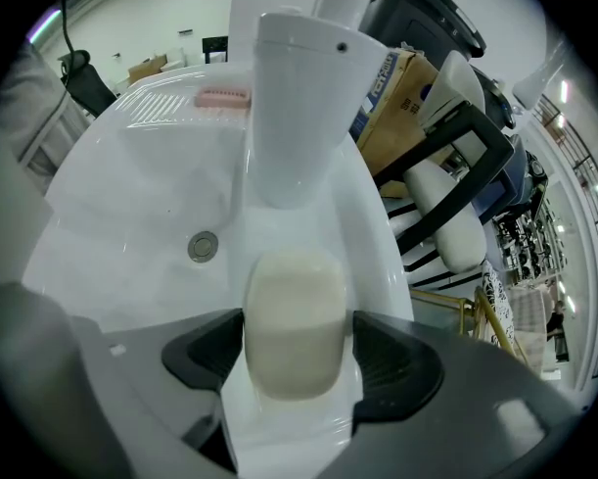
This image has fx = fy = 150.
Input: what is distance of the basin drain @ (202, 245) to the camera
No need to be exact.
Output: 24 centimeters
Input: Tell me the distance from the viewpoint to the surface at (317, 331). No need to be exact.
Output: 7 centimeters
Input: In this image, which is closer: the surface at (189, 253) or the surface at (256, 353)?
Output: the surface at (256, 353)
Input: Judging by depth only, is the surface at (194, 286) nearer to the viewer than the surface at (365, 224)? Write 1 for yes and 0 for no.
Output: 0
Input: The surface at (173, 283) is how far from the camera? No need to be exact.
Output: 20 centimeters
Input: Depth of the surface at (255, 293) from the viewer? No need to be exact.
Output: 8 centimeters
